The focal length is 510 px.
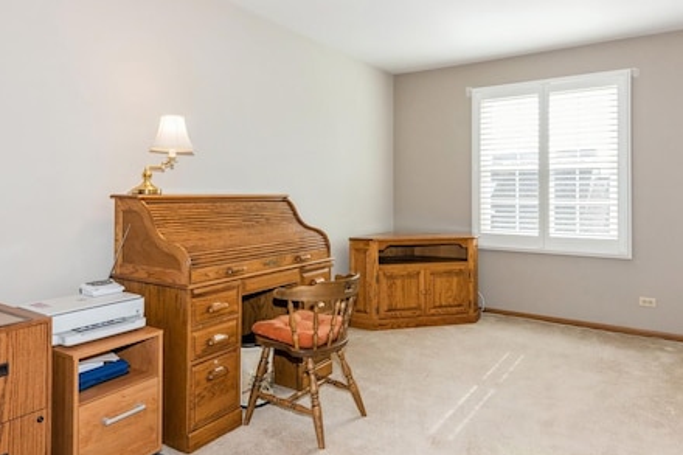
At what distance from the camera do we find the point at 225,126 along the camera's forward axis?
3.69 meters

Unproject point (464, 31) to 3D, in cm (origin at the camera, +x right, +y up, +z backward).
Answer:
(107, 170, -439)

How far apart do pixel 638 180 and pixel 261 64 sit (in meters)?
3.50

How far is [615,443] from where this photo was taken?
2.76 meters

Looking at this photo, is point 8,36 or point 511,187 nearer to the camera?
point 8,36

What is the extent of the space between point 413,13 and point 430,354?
269 cm

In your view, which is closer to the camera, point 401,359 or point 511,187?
point 401,359

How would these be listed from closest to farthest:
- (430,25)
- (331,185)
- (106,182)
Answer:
(106,182) → (430,25) → (331,185)

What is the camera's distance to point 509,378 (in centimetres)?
367

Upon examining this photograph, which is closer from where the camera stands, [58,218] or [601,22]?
[58,218]

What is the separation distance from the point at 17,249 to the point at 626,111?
4876 millimetres

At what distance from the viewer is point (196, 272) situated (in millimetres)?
2514

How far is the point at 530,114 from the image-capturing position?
517 centimetres

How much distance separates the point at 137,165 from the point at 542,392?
2.94 meters

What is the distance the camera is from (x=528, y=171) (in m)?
5.23

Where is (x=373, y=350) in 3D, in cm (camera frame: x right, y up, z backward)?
(25, -99, -426)

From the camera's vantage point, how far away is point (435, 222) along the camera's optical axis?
5.82 metres

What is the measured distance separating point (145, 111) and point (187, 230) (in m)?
0.91

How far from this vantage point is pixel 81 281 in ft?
9.12

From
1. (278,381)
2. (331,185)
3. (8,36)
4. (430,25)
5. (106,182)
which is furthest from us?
(331,185)

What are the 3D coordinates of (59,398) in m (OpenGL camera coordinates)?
(-1.19, -0.72, -2.15)

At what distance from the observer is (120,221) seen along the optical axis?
2.79 metres

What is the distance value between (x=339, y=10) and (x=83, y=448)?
10.7ft
